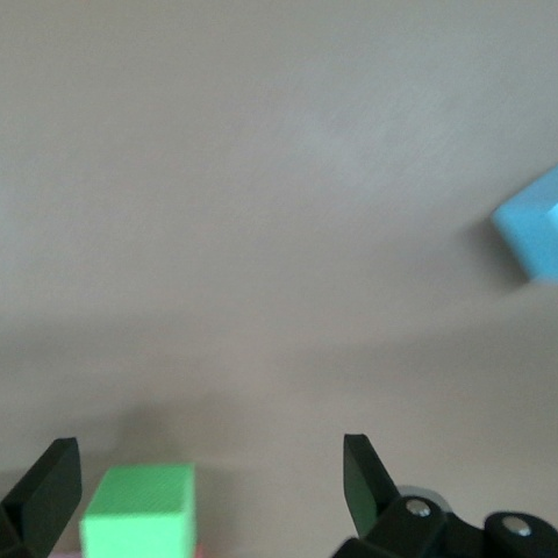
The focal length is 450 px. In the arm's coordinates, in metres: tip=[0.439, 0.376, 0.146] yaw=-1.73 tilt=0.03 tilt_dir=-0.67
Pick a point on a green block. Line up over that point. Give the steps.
Green block: pixel (140, 516)
Where the gripper would land: (221, 347)
Offset right in the picture ≈ -0.046 m
Offset up in the picture ≈ -0.081 m
Picture right, in the arm's axes = (cos(yaw), sin(yaw)) = (cos(-1.73), sin(-1.73)) = (-0.159, -0.987)
Picture up, in the arm's axes = (-sin(yaw), cos(yaw)) = (0.987, -0.159)
Move = offset right * picture right + offset up * picture up = -0.046 * (-0.159, -0.987) + (-0.081) * (0.987, -0.159) = (-0.073, 0.058) m
New position = tip + move = (0.439, 0.376) + (-0.073, 0.058) = (0.366, 0.434) m
Distance to move = sqrt((-0.073)^2 + 0.058^2) = 0.093 m
Already lined up (within 0.02 m)? 0.093 >= 0.02, so no
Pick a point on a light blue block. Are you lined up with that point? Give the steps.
Light blue block: pixel (556, 223)
Where the gripper would land: (221, 347)
Offset right in the picture ≈ 0.201 m
Offset up in the picture ≈ 0.083 m
Picture right, in the arm's axes = (cos(yaw), sin(yaw)) = (cos(-1.73), sin(-1.73)) = (-0.159, -0.987)
Picture up, in the arm's axes = (-sin(yaw), cos(yaw)) = (0.987, -0.159)
Move = offset right * picture right + offset up * picture up = 0.201 * (-0.159, -0.987) + 0.083 * (0.987, -0.159) = (0.050, -0.212) m
New position = tip + move = (0.439, 0.376) + (0.050, -0.212) = (0.489, 0.164) m
Distance to move = sqrt(0.050^2 + (-0.212)^2) = 0.218 m
Lined up (within 0.02 m)? 0.218 >= 0.02, so no
